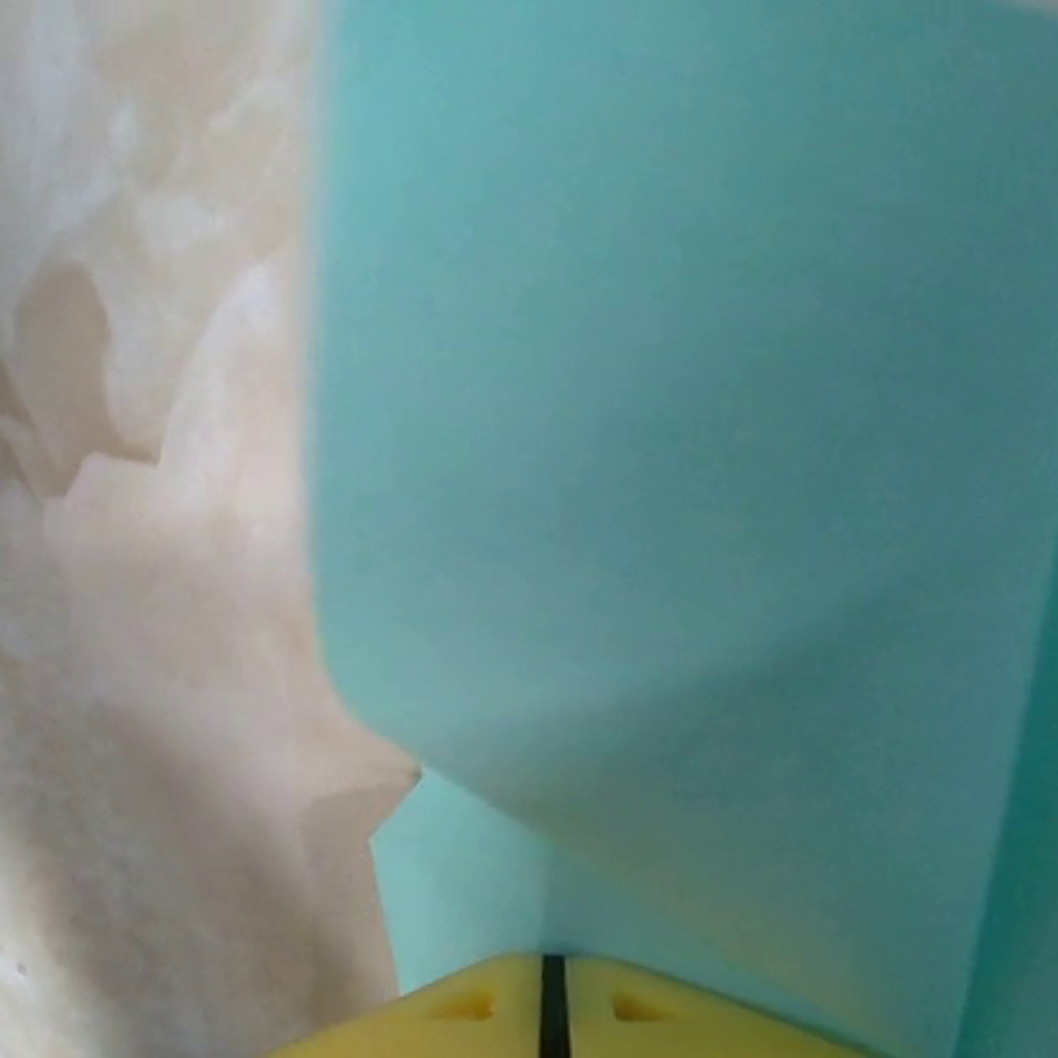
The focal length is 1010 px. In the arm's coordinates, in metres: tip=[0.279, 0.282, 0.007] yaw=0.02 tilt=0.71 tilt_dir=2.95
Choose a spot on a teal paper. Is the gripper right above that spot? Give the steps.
Teal paper: at (762, 512)
Spot straight below the gripper: (569, 999)
Error right in the picture: about 0.018 m
Error up in the picture: about 0.049 m
Picture right, in the arm's axes = (cos(yaw), sin(yaw)) = (cos(0.02), sin(0.02)) = (1.000, 0.020)
Picture up, in the arm's axes = (-sin(yaw), cos(yaw)) = (-0.020, 1.000)
Move = error right * picture right + error up * picture up = 0.018 * (1.000, 0.020) + 0.049 * (-0.020, 1.000) = (0.017, 0.049) m
Goal = tip + move = (0.279, 0.282) + (0.017, 0.049) = (0.296, 0.331) m
Distance to move = sqrt(0.017^2 + 0.049^2) = 0.052 m
Lined up (within 0.02 m)? 0.052 >= 0.02, so no
